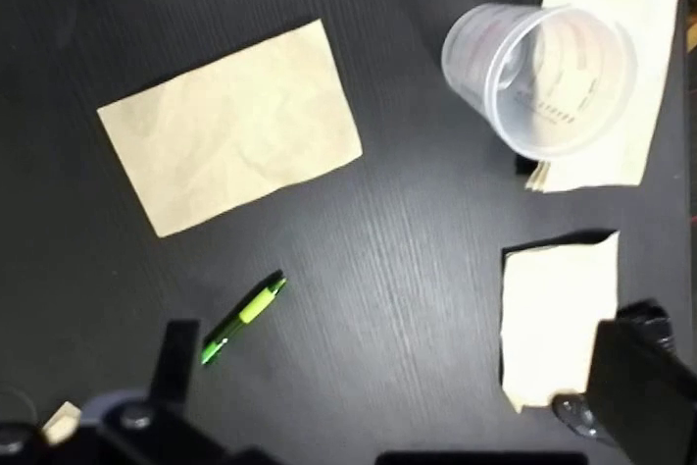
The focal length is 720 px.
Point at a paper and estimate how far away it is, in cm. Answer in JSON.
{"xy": [241, 129], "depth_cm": 51.8}
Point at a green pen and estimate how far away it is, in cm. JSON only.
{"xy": [264, 298], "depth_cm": 57.1}
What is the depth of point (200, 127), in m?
0.51
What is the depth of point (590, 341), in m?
0.66
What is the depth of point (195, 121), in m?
0.51
